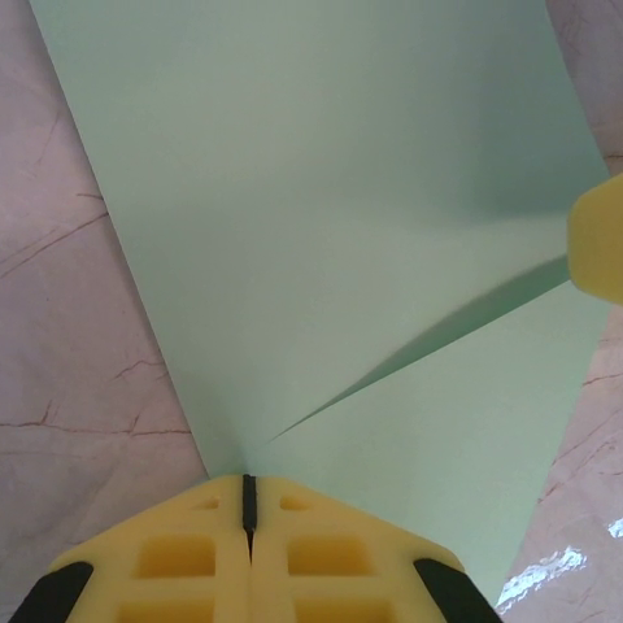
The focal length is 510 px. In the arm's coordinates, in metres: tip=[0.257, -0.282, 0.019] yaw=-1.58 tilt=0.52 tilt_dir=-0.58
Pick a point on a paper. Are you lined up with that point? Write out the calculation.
Paper: at (339, 181)
Where the gripper would land: (246, 499)
Gap right in the picture ≈ 0.017 m
Gap up in the picture ≈ 0.060 m
Picture right, in the arm's axes = (cos(yaw), sin(yaw)) = (cos(-1.58), sin(-1.58)) = (-0.009, -1.000)
Picture up, in the arm's axes = (-sin(yaw), cos(yaw)) = (1.000, -0.009)
Move = gap right * picture right + gap up * picture up = 0.017 * (-0.009, -1.000) + 0.060 * (1.000, -0.009) = (0.060, -0.018) m
Goal = tip + move = (0.257, -0.282) + (0.060, -0.018) = (0.317, -0.300) m
Length of the move = sqrt(0.060^2 + (-0.018)^2) = 0.063 m
Lined up (within 0.02 m)? 0.063 >= 0.02, so no
